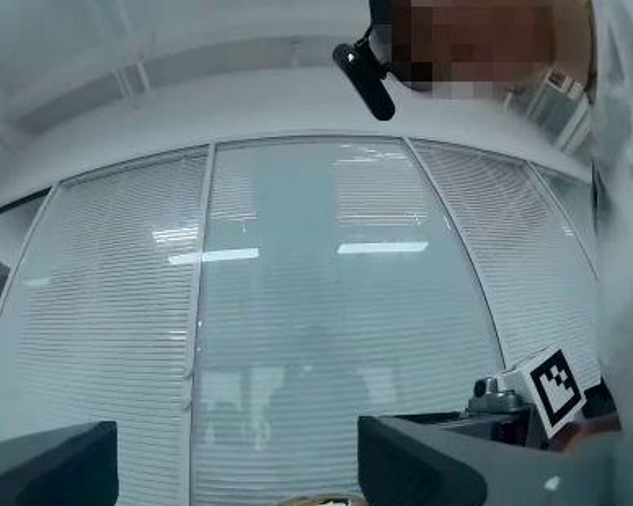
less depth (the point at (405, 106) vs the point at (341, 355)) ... the point at (341, 355)
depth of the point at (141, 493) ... 36.3 centimetres
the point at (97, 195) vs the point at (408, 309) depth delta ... 13.5 centimetres
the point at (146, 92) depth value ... 148.7 centimetres
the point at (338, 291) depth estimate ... 81.8 centimetres
